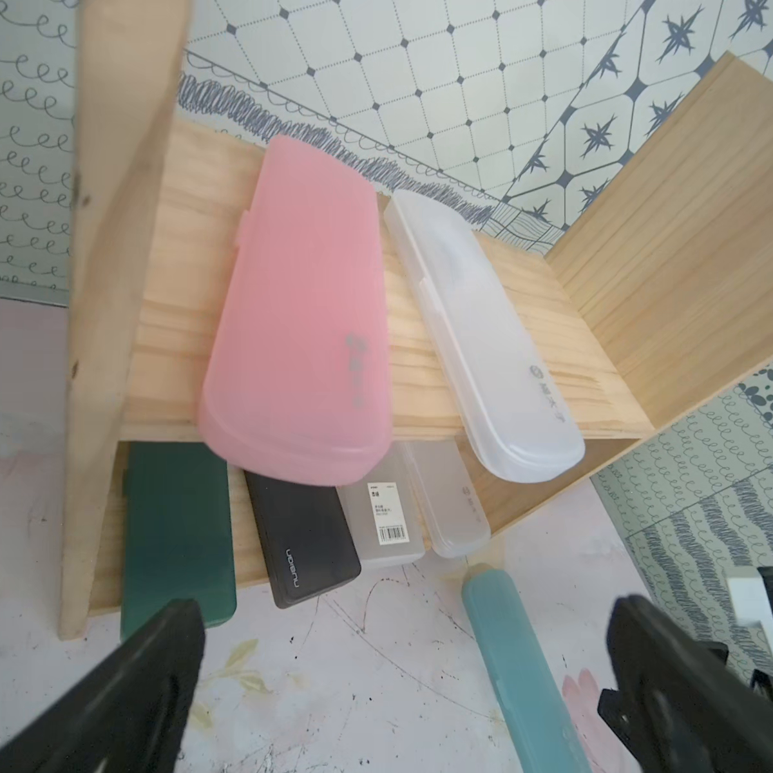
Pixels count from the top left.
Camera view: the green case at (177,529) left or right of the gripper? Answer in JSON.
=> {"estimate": "left"}
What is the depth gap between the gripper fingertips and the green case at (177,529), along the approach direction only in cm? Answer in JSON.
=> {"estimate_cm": 16.7}
